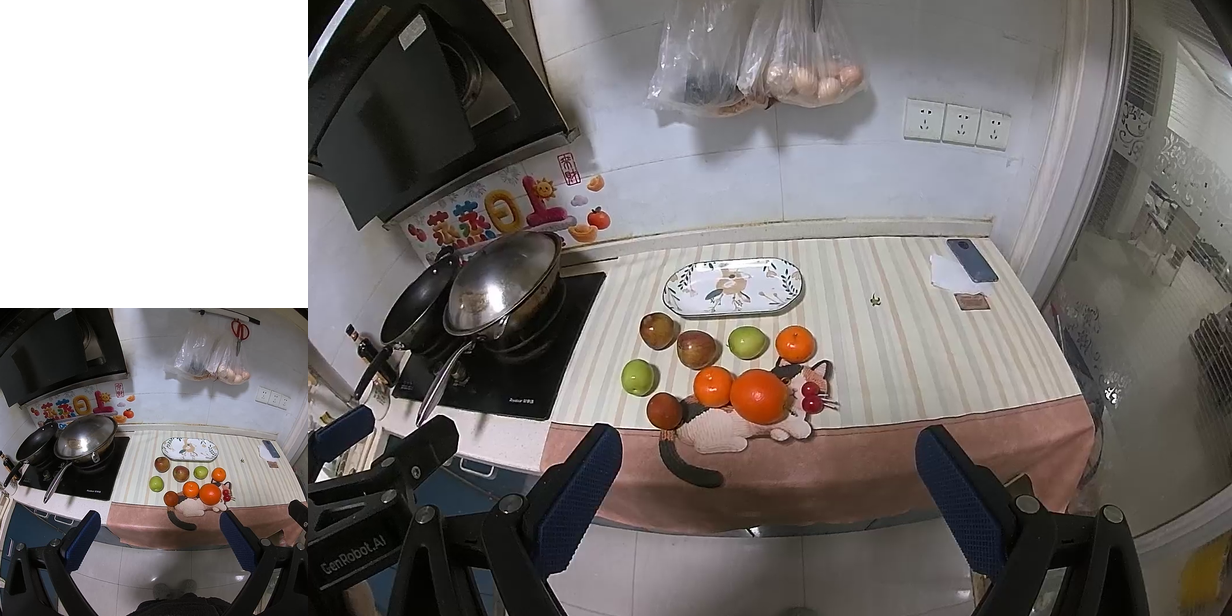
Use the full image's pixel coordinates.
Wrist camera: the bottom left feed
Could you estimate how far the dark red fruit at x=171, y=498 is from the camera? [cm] around 49.7 cm
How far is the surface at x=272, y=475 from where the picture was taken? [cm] around 56.5 cm
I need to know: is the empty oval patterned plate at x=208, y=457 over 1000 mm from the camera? no
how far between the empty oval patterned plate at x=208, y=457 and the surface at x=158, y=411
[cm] around 36.1 cm
